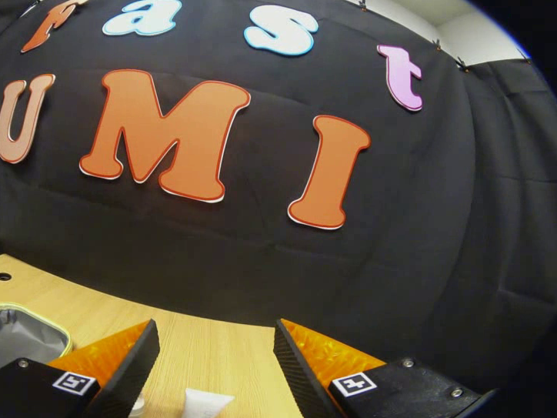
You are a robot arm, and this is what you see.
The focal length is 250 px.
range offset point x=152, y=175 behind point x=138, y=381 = 40.8 cm
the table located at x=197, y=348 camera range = 46.8 cm
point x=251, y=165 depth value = 53.3 cm
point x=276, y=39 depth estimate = 49.4 cm
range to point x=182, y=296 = 57.4 cm
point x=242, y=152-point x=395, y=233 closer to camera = Point x=242, y=152
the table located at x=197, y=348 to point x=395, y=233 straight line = 62.6 cm
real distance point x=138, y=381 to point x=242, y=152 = 50.6 cm
